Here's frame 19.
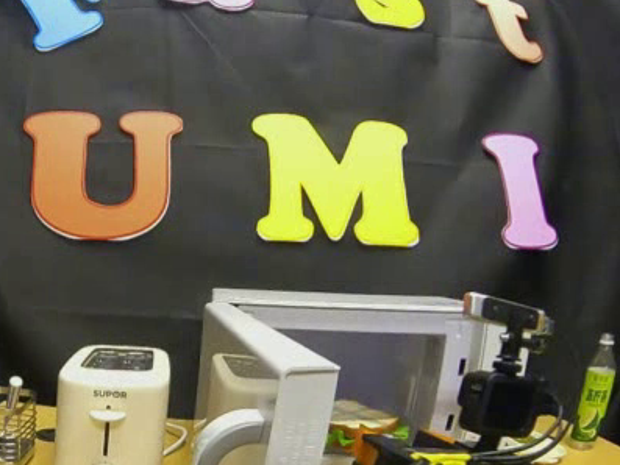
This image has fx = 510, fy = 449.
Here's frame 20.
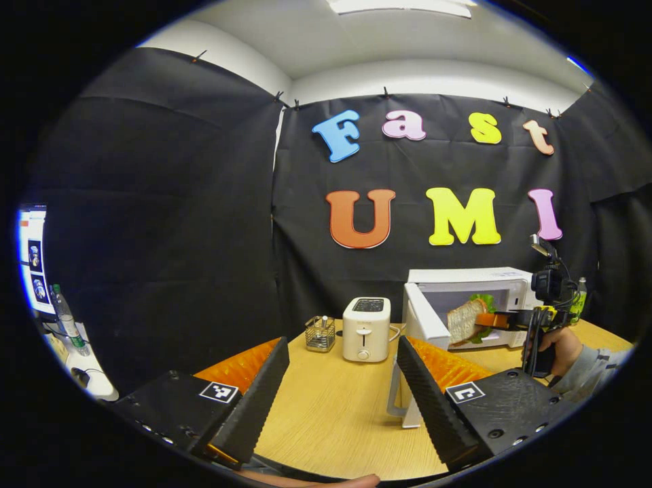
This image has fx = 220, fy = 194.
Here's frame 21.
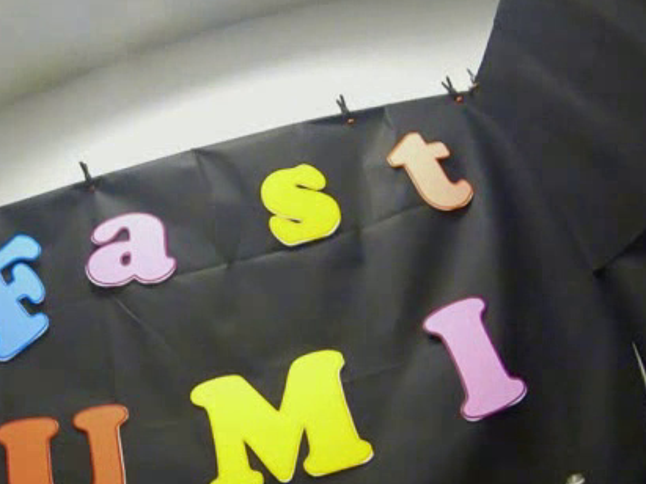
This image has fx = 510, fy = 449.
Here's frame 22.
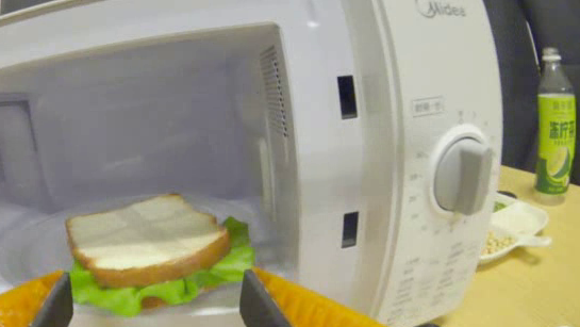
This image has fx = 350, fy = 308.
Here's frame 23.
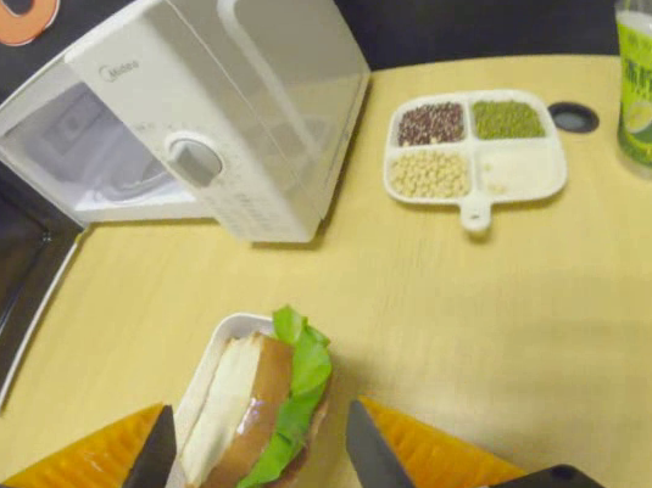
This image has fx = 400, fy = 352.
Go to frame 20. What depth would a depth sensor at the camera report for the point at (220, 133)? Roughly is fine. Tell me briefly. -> Maybe 795 mm.
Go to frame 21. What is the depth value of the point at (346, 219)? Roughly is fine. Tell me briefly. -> Approximately 1312 mm.
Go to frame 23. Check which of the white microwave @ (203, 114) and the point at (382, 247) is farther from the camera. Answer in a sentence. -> The point at (382, 247) is the farther one.
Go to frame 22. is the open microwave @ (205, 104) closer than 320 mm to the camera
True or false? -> false
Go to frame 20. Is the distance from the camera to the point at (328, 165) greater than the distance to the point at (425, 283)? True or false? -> true
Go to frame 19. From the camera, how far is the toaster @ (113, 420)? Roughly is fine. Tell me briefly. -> Around 433 mm.
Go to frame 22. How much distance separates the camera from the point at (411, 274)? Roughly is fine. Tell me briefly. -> 175 mm or so.
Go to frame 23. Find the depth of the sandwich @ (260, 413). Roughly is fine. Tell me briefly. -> Roughly 131 mm.
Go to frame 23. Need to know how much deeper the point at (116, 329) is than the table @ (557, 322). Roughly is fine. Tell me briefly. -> Roughly 135 mm.
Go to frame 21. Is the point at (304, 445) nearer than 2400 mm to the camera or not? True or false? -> true
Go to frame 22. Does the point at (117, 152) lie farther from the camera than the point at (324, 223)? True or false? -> true
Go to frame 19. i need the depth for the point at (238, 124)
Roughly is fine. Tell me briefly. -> 1019 mm.
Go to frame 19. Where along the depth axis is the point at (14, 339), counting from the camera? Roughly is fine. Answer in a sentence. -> I'd say 817 mm.
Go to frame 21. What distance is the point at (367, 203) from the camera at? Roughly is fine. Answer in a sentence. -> That's 1345 mm.
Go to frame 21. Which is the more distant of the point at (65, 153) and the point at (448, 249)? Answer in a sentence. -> The point at (65, 153) is the farther one.
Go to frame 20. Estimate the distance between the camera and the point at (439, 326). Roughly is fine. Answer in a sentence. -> I'd estimate 214 mm.
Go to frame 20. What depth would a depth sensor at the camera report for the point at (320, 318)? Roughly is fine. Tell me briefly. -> Roughly 608 mm.
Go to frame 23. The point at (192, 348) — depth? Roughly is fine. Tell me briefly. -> Maybe 315 mm.
